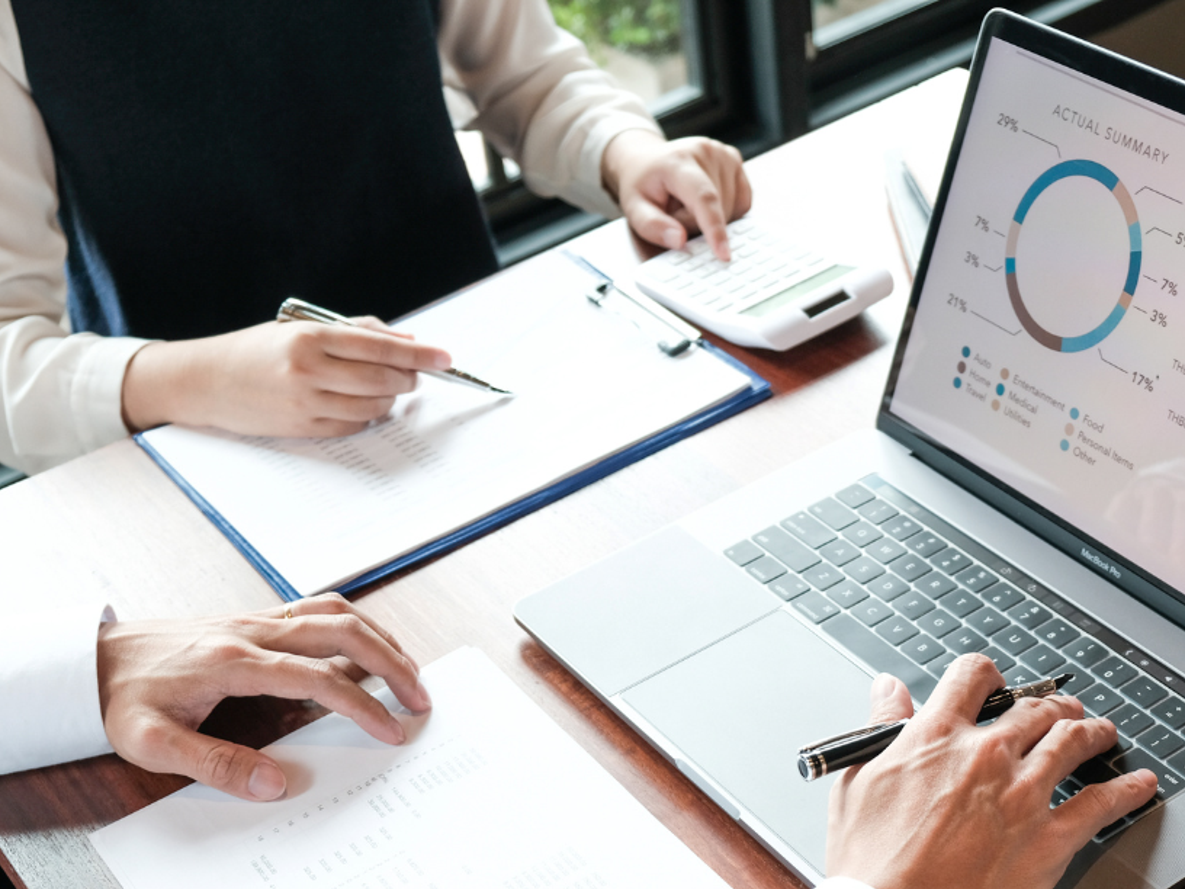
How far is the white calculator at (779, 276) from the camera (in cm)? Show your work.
Opposite edges: (636, 272), (891, 289)
Actual span ≈ 23.0 cm
Span in the image = √((891 − 636)² + (289 − 272)²) = 256 px
Focal length ≈ 1300 px
Distance = focal length × actual span ÷ span in the image = 1300 × 23.0 ÷ 256 = 116.8 cm
